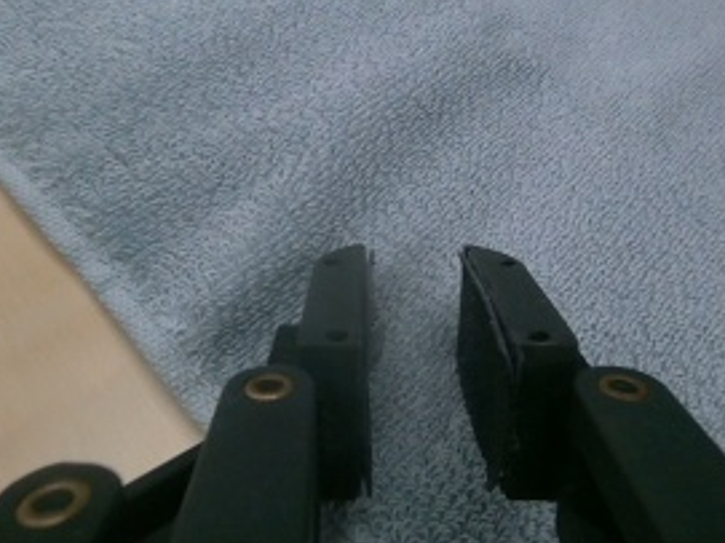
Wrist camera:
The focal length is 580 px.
How far is pixel 100,161 located from pixel 84,17?
[A] 1 in
[B] 8 in
[C] 4 in
[D] 2 in
D
What's the camera's distance to pixel 46,167?
[A] 3 in
[B] 2 in
[C] 5 in
[D] 8 in
C
For this image, determine the depth of pixel 333,183.
[A] 5 in
[B] 3 in
A
I'd like the distance from the camera to pixel 100,161.
[A] 7 in
[B] 5 in
B
How far into the scene is pixel 472,100, counting from the camera?
[A] 6 in
[B] 3 in
[C] 4 in
A
